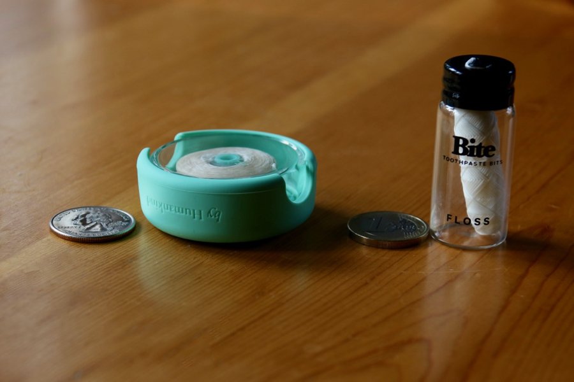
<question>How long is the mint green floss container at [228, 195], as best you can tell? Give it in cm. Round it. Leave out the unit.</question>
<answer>5</answer>
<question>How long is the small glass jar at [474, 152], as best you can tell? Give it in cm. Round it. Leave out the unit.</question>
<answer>5</answer>
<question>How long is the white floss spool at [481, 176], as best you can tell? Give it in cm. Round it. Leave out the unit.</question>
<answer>4</answer>
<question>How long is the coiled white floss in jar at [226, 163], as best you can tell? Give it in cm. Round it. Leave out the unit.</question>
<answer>3</answer>
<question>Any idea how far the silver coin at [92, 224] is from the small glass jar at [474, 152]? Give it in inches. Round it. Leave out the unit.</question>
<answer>5</answer>
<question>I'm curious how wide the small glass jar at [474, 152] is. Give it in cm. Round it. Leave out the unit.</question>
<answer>2</answer>
